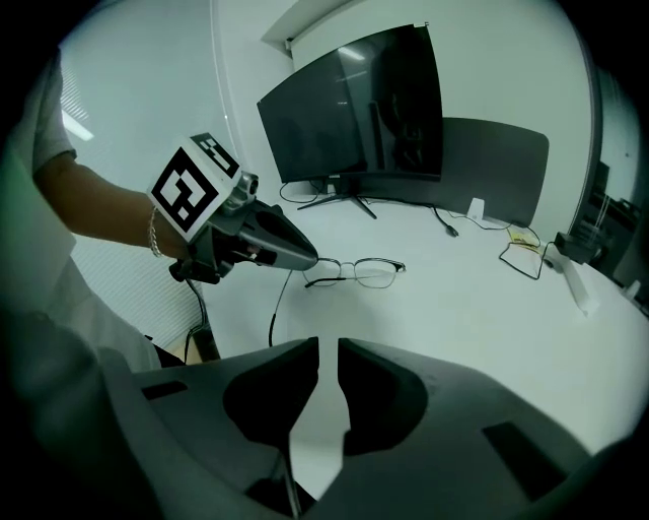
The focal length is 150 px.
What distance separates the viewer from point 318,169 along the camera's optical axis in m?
0.495

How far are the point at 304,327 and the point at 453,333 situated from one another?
185mm

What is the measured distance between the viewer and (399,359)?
64mm

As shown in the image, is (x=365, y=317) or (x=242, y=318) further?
(x=242, y=318)

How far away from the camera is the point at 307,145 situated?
45.7cm

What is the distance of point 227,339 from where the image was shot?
0.628 ft

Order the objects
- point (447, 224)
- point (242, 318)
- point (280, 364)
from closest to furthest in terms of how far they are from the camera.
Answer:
1. point (280, 364)
2. point (242, 318)
3. point (447, 224)

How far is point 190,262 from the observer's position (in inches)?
6.45

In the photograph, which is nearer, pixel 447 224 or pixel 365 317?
pixel 365 317

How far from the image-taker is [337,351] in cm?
15.9

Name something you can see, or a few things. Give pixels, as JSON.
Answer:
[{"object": "thin wire-framed glasses", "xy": [357, 272]}]

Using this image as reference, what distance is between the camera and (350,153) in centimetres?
39.3

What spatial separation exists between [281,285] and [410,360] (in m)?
0.237

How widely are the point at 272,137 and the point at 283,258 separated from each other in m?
0.645

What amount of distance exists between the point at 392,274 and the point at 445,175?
0.349m

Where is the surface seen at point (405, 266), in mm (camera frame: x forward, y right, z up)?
(246, 133, -9)

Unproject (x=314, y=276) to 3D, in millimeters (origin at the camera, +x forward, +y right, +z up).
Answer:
(269, -21, -27)

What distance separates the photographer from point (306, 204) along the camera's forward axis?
626 millimetres
